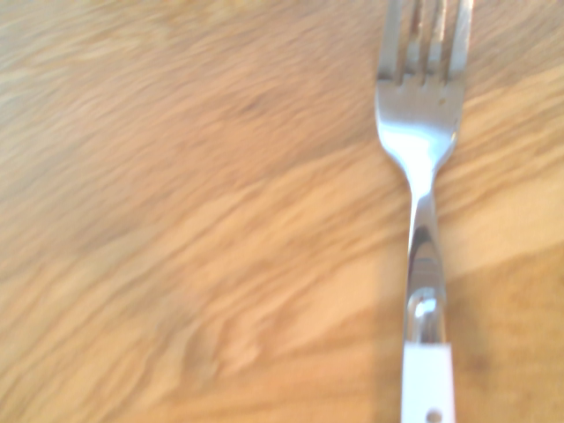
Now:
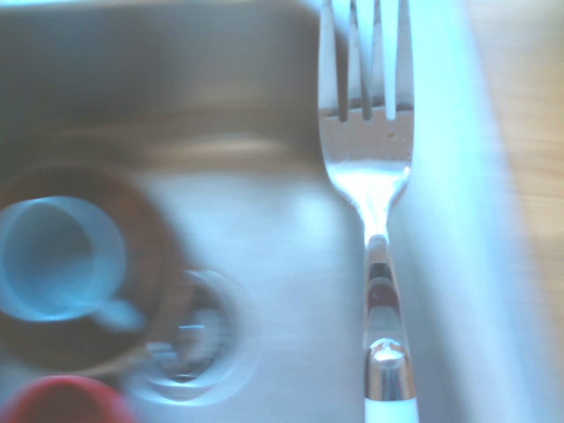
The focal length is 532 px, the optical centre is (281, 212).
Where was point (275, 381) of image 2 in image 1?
out of view
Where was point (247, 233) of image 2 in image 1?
out of view
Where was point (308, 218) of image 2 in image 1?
out of view
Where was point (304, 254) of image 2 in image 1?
out of view
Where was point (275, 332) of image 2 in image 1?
out of view
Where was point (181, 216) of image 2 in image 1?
out of view
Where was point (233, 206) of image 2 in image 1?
out of view
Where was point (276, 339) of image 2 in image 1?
out of view
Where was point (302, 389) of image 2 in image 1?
out of view
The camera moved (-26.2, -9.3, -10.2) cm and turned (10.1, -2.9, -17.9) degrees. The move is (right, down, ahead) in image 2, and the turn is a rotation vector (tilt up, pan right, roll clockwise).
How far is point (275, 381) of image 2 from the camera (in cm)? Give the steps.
Match in image 1: out of view, so can't triangulate
Depth: about 45.0 cm
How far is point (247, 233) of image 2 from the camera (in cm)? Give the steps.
Match in image 1: out of view, so can't triangulate
Depth: about 47.5 cm
